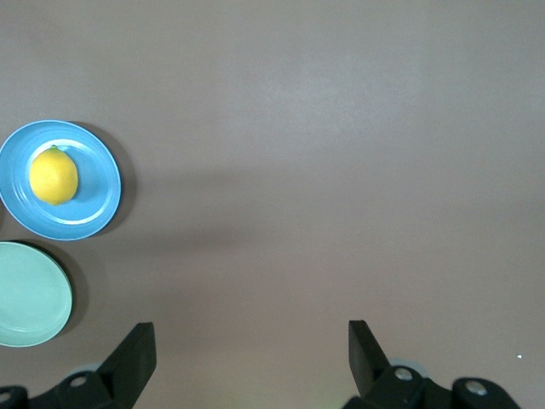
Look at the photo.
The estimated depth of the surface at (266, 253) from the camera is fifty-nine centimetres.
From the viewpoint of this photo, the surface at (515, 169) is fifty-seven centimetres away.
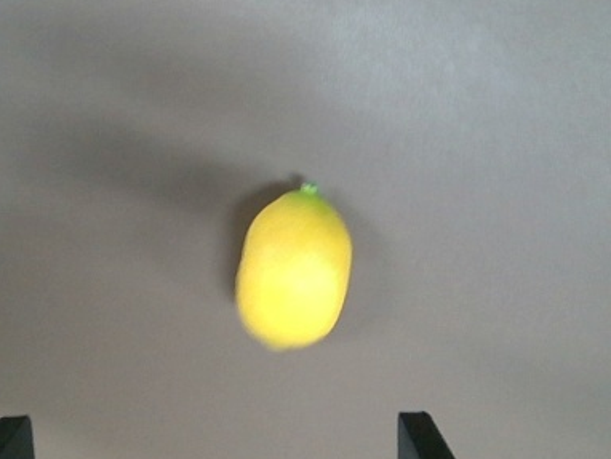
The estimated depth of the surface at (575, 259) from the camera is thirty-eight centimetres.
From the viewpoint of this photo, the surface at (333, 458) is forty-one centimetres away.
